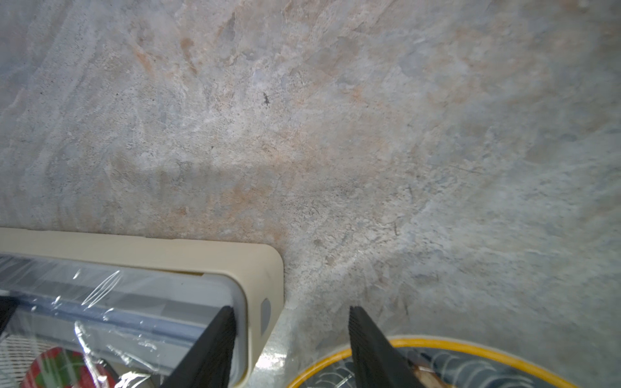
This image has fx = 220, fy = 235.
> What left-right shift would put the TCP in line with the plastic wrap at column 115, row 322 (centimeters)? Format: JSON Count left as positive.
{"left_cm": 9.5}
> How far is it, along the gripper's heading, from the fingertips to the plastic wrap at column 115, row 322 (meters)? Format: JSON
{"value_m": 0.010}
